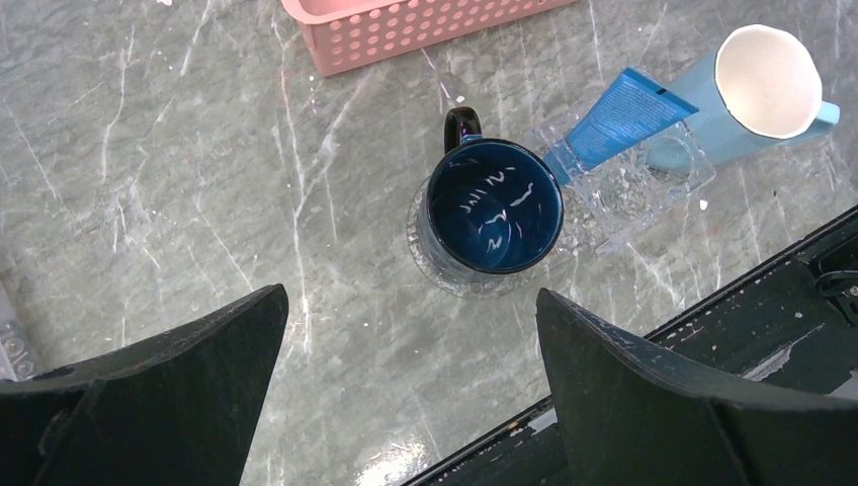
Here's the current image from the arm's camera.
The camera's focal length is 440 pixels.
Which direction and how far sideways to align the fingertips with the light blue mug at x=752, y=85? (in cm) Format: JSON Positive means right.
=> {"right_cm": 26}
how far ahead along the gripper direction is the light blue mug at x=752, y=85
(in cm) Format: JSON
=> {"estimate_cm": 23}
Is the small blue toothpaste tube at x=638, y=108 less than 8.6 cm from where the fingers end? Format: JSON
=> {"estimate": false}
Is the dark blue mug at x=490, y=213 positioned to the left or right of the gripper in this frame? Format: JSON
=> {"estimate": "right"}
